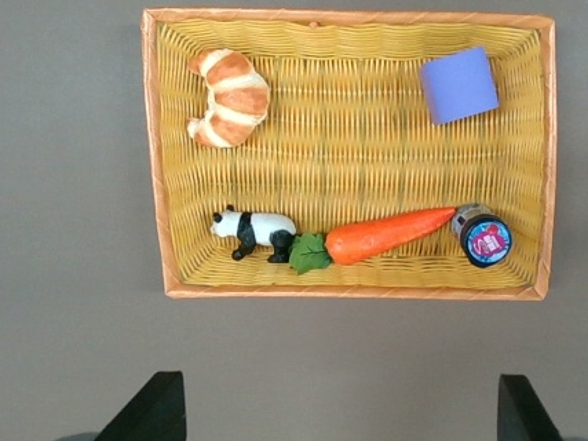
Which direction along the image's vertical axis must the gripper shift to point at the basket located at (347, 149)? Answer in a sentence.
Head up to aim at the basket.
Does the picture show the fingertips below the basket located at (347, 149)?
Yes.
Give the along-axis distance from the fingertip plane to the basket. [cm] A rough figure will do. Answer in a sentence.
I'd say 43cm.
